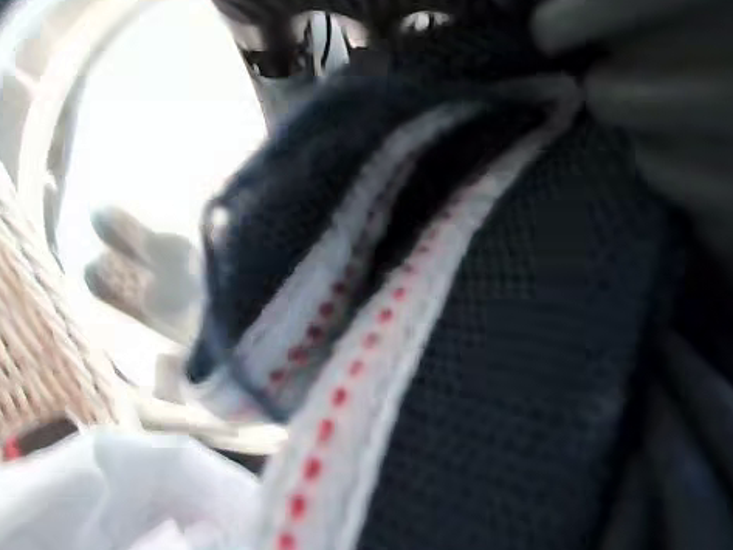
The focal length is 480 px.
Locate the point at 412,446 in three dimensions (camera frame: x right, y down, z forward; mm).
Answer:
(6, 22, 61)

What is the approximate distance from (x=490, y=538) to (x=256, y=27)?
0.263ft

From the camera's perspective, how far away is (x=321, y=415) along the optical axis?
65mm

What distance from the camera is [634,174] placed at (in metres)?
0.067

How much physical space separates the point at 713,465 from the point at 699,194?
33 mm

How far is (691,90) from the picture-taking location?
0.057 metres

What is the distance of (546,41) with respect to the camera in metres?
0.064

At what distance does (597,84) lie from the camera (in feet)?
0.216

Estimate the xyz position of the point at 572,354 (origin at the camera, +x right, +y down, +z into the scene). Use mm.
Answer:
(26, 10, 60)

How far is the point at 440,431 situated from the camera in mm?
60

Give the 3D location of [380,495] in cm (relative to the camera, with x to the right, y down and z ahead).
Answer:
(0.2, 2.7, 5.9)

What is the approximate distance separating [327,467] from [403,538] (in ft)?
0.042

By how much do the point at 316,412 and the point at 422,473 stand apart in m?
0.016

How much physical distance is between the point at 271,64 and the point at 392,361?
6.9 centimetres

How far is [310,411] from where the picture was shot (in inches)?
2.62

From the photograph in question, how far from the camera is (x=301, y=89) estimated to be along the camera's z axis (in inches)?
4.09

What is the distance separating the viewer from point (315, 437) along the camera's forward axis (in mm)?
64
